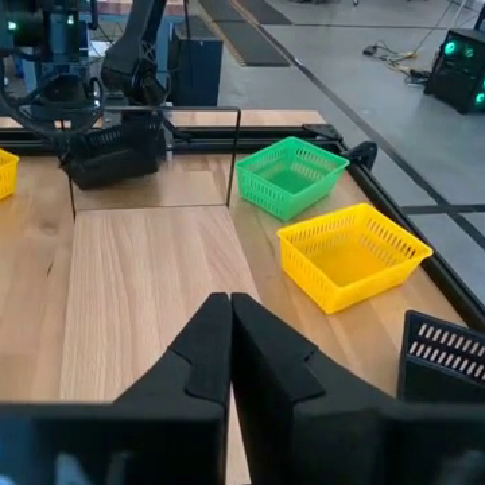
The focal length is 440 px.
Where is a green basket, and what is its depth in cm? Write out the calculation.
Pixel: (290, 174)
Edge pixels: (251, 154), (325, 196)
Apparent span = √((325 - 251)² + (196 - 154)²) = 85 px
Real span ≈ 13.1 cm
Distance from the camera = focal length · real span / apparent span = 440 · 13.1 / 85 = 67.8 cm
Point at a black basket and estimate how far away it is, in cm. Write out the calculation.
Pixel: (113, 154)
Edge pixels: (61, 166), (164, 139)
Apparent span = √((164 - 61)² + (166 - 139)²) = 106 px
Real span ≈ 17.4 cm
Distance from the camera = focal length · real span / apparent span = 440 · 17.4 / 106 = 72.2 cm
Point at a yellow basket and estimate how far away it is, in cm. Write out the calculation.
Pixel: (350, 255)
Edge pixels: (290, 277), (404, 231)
Apparent span = √((404 - 290)² + (277 - 231)²) = 123 px
Real span ≈ 16.2 cm
Distance from the camera = focal length · real span / apparent span = 440 · 16.2 / 123 = 58.0 cm
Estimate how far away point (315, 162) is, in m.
0.718
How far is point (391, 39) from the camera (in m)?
4.724
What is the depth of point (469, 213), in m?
2.297
